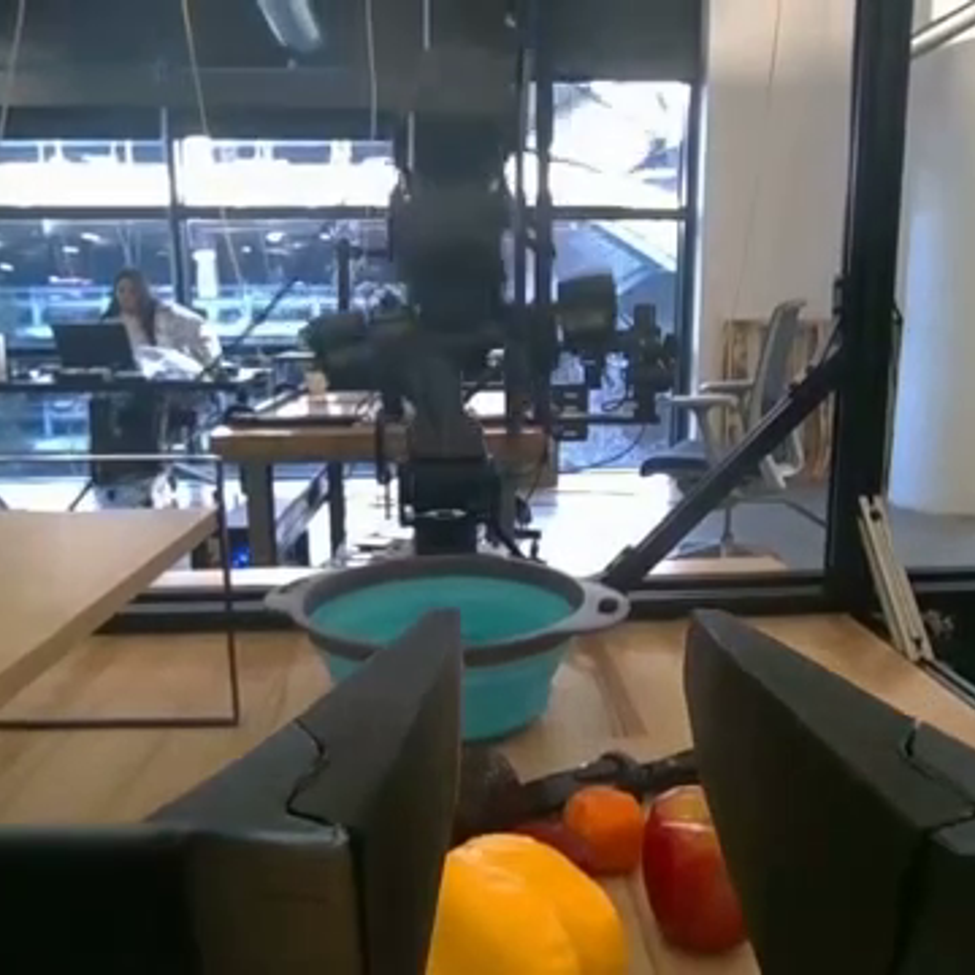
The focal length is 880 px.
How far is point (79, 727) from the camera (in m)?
0.577
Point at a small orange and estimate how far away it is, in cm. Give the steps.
Position in the image: (602, 811)
Edges: (603, 786), (603, 873)
Size in pixels = 873 - 786 = 87 px
Actual size ≈ 3.9 cm
Distance = focal length × actual size / size in pixels = 880 × 3.9 / 87 = 39.4 cm
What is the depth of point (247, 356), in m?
3.697
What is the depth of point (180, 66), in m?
3.755
